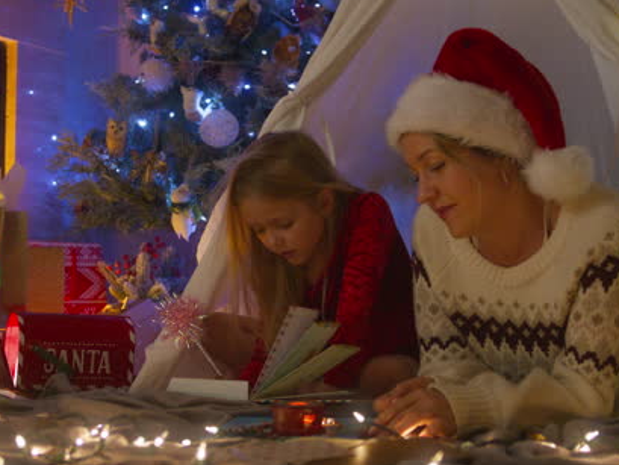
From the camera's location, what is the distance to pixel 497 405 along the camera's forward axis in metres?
2.04

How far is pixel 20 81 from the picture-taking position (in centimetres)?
471

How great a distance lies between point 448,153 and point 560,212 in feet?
0.89

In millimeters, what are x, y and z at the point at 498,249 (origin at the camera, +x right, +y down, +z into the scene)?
(422, 37, 2320)

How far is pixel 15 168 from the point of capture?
10.5 feet

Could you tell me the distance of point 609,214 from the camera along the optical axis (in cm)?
215

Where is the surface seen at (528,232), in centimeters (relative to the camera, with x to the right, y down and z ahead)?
(49, 0, 230)

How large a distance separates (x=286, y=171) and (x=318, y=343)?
1.67 feet

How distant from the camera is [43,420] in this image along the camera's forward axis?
2.09 m

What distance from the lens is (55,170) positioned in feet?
15.7

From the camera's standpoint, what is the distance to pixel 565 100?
126 inches

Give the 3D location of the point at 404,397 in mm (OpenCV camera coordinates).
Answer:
(186, 322, 2028)

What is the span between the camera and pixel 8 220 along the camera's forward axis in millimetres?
3132

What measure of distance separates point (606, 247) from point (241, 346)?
43.2 inches

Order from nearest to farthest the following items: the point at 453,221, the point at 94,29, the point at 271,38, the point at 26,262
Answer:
the point at 453,221
the point at 26,262
the point at 271,38
the point at 94,29

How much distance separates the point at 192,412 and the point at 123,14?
11.6 feet

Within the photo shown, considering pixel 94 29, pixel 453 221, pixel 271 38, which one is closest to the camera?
pixel 453 221

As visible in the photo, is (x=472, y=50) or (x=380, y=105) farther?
(x=380, y=105)

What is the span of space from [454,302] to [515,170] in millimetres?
330

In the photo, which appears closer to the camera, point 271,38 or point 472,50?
point 472,50

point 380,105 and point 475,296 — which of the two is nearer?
point 475,296

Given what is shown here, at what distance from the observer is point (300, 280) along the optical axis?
2.82 metres

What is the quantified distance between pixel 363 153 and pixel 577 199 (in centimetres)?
117
